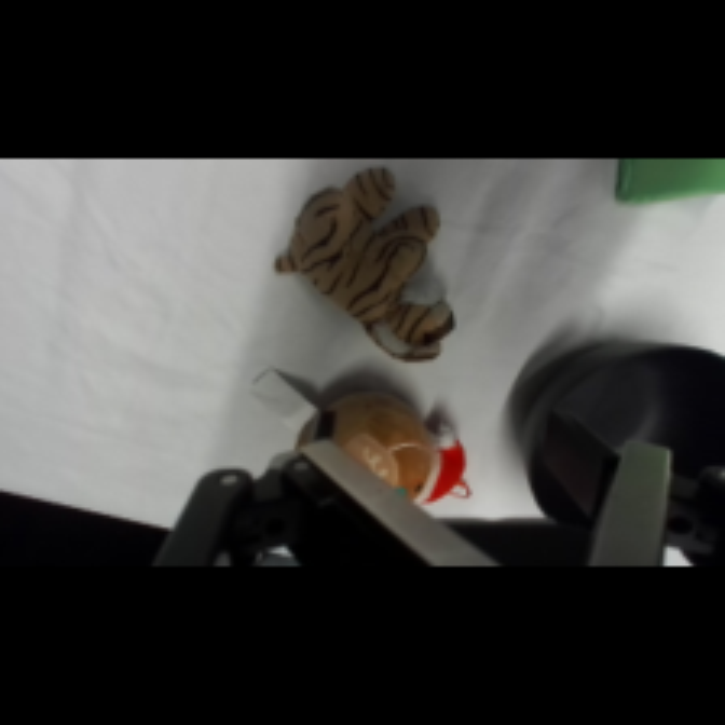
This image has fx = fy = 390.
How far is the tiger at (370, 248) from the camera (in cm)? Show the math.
Actual size ≈ 11.8 cm
Edge pixels: (306, 201), (449, 307)
Size in pixels = √((449 - 306)² + (307 - 201)²) = 178 px
Distance from the camera = focal length · actual size / size in pixels = 390 · 11.8 / 178 = 25.9 cm
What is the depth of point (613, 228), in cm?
30.5
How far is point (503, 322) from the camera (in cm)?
32.8
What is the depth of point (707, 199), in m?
0.300
